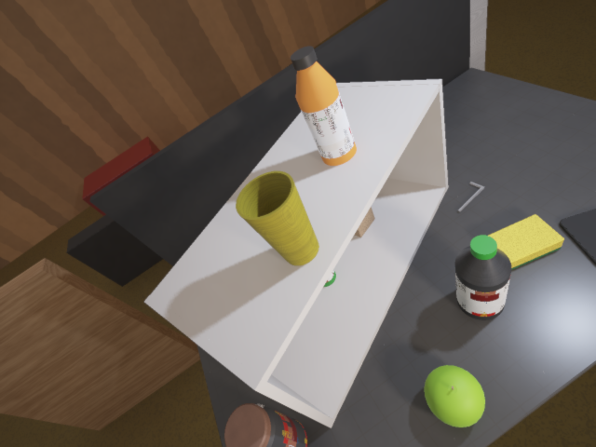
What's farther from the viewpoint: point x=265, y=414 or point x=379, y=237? Point x=379, y=237.
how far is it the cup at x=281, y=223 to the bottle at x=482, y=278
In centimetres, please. 29.2 cm.
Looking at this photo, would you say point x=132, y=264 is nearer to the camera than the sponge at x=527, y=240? No.
